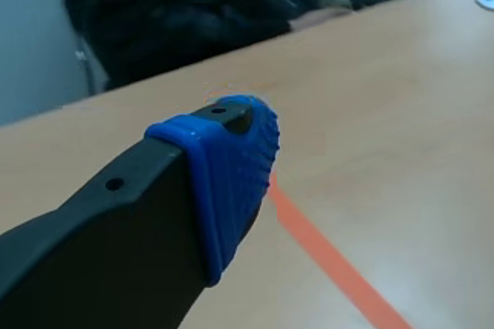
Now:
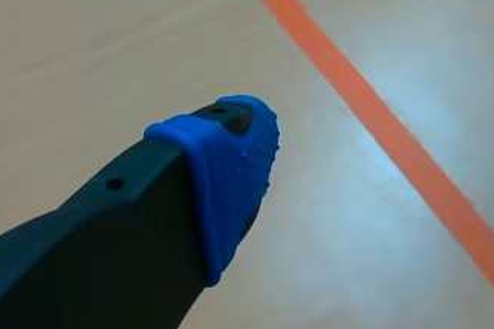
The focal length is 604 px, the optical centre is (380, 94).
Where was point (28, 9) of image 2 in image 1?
hidden
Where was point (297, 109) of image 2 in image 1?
[318, 321]
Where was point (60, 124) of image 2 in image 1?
out of view
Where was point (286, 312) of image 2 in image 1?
out of view
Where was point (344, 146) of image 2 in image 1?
out of view
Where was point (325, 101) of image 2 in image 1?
[342, 312]
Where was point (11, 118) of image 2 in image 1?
out of view
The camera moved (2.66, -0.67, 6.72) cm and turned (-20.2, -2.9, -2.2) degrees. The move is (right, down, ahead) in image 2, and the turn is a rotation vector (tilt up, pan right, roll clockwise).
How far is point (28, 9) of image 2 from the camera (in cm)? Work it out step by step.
Same point in image 1: hidden, so can't triangulate
Estimated depth ≈ 41.0 cm
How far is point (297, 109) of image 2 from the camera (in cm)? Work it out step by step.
Same point in image 1: (318, 321)
Lens distortion: small
Without the rotation = (318, 321) rotated by (20.2, 2.9, 2.2) degrees = (348, 96)
Shift in x = 348 - 297 = 51 px
Pixels from centre = 348 - 380 = -32 px
Depth = (focal length × move right - pixels from centre × move ahead) / shift = (604 × 2.66 - (-32) × 6.72) / 51 = (1606.64 - (-215.04)) / 51 = 1821.68 / 51 = 35.7 cm
